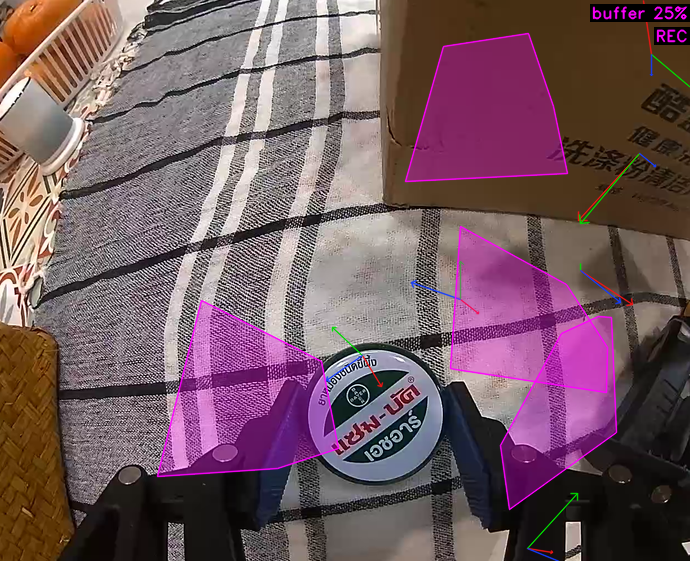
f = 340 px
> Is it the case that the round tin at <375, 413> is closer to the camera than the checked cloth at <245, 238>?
yes
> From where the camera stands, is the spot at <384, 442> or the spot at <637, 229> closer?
the spot at <384, 442>
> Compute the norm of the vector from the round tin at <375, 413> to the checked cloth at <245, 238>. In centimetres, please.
9.0 centimetres
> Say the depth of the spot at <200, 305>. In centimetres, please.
13.5 centimetres
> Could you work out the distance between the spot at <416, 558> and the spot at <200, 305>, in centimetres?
13.8 centimetres
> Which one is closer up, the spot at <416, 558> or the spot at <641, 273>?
the spot at <416, 558>
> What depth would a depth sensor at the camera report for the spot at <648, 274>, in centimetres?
12.6 centimetres
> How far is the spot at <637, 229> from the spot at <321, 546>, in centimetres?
21.6 centimetres
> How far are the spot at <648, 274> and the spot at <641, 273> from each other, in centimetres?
0.7 centimetres
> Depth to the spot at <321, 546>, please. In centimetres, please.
10.4 centimetres
